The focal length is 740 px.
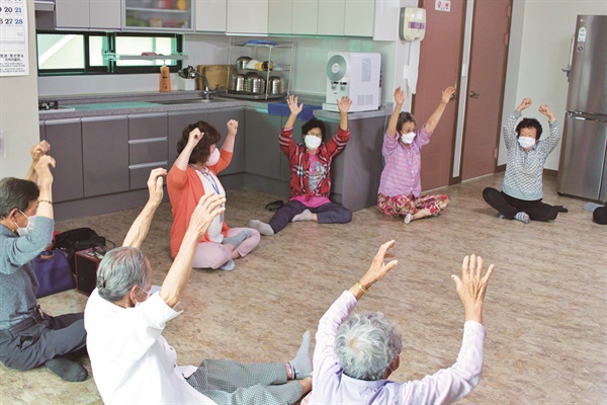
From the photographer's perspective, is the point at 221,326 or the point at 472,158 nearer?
the point at 221,326

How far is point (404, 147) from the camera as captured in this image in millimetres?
6059

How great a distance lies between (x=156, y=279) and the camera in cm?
452

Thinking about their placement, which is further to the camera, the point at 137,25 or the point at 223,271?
the point at 137,25

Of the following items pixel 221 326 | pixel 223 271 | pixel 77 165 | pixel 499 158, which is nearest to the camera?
pixel 221 326

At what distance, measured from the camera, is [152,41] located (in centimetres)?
670

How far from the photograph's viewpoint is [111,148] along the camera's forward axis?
19.0 feet

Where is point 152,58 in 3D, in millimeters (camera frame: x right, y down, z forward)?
(-1300, -1239, 6352)

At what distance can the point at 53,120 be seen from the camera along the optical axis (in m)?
5.38

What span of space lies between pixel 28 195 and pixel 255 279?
5.78 feet

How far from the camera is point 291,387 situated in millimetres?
3020

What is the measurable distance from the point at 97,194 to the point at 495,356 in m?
3.46

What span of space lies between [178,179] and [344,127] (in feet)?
5.70

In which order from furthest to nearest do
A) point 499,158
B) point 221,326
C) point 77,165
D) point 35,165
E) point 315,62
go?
point 499,158, point 315,62, point 77,165, point 221,326, point 35,165

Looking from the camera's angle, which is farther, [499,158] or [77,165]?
[499,158]

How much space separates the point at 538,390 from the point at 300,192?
121 inches

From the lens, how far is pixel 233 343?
12.0 ft

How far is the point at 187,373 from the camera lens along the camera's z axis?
2.98 meters

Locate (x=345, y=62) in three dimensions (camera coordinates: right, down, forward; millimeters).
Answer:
(338, -1128, 5949)

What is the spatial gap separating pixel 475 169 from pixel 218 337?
15.7ft

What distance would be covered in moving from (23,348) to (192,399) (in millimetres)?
1008

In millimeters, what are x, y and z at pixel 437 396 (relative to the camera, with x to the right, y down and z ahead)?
(379, 548, 2092)

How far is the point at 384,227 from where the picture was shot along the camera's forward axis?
5840 mm
